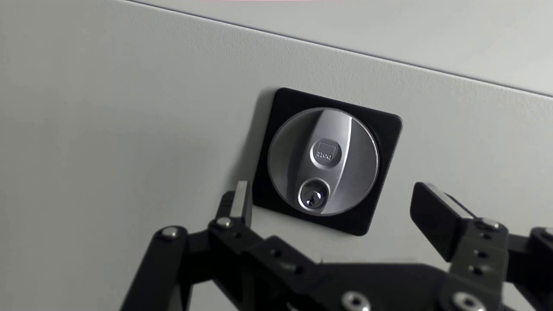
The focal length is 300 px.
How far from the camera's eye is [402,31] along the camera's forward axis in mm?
210

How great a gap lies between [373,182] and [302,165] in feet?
0.163

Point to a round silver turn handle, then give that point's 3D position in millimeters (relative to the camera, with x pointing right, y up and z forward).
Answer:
(341, 173), at (45, -12, 192)

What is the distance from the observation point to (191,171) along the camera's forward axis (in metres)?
0.222

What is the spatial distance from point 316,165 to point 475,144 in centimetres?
10.3

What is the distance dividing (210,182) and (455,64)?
0.194 meters

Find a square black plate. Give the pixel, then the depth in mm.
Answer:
(298, 100), 201 mm

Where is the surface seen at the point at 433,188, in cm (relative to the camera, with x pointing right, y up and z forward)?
(8.2, -1.7, 15.0)

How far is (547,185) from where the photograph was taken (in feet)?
0.616

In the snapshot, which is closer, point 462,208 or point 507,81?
point 462,208

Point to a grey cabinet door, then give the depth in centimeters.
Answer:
(142, 108), 22.2 centimeters

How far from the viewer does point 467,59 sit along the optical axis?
0.675 feet

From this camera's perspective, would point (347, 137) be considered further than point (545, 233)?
Yes

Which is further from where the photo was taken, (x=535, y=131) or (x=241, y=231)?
(x=535, y=131)

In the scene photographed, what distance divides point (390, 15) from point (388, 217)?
0.466 ft

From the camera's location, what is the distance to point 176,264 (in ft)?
0.305

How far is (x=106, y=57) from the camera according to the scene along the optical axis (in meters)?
0.222

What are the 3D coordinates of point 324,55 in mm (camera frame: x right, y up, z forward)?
(35, 66, 197)

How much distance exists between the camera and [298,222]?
0.214 metres

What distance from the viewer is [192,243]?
113 millimetres
